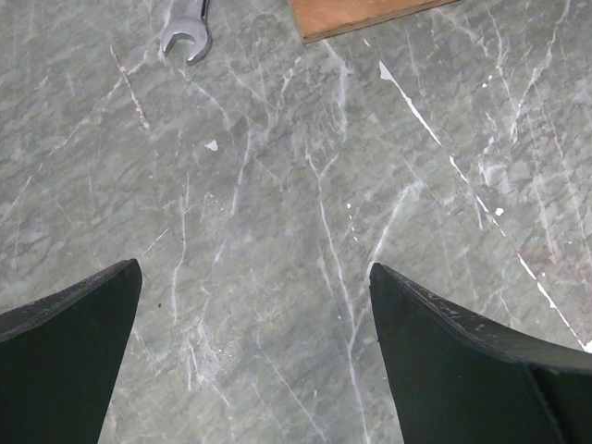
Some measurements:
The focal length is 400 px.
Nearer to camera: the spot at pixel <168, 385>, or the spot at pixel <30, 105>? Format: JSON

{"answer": "spot at pixel <168, 385>"}

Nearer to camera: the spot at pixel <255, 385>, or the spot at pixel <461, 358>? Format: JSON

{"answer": "spot at pixel <461, 358>"}

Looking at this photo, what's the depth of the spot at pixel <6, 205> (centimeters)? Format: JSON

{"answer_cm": 35.4}

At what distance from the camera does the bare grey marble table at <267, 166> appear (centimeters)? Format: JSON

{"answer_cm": 36.3}

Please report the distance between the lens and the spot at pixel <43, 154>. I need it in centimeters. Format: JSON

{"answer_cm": 36.6}

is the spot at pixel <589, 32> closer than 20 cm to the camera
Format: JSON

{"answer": false}

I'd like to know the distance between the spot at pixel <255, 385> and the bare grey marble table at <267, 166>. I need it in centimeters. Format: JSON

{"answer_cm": 18.8}

